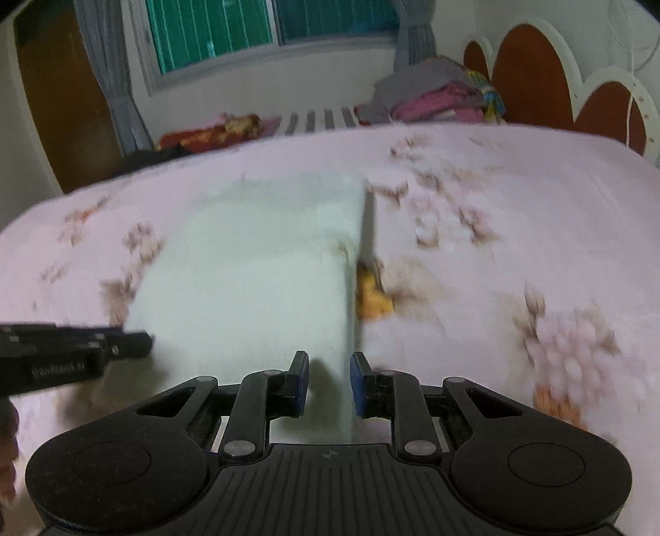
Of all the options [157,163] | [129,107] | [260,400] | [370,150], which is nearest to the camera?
[260,400]

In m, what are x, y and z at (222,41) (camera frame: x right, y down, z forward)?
(-0.665, -1.539, 1.410)

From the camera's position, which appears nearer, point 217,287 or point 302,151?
point 217,287

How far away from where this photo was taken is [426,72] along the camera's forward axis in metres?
1.212

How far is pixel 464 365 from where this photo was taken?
183mm

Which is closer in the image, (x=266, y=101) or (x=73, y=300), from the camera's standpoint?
(x=73, y=300)

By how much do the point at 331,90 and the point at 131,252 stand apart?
1.787m

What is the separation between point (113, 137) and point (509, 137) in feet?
7.752

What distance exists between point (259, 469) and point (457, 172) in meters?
0.409

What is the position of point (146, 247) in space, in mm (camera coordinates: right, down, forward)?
(-217, -44, 322)

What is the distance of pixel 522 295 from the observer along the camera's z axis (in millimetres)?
215

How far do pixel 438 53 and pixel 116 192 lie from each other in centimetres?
191.2

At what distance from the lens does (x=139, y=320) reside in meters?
0.197

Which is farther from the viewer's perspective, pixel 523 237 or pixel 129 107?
pixel 129 107

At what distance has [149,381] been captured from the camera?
0.165m

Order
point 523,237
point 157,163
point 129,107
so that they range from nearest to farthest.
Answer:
1. point 523,237
2. point 157,163
3. point 129,107

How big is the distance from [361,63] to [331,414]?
6.548ft

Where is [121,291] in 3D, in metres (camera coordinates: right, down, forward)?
(-0.216, 0.008, 0.272)

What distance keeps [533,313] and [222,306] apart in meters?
0.228

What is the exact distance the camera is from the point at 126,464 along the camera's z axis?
1.69 inches

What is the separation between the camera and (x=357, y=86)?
5.339 feet

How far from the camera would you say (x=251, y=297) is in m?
0.185

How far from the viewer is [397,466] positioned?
0.052 m
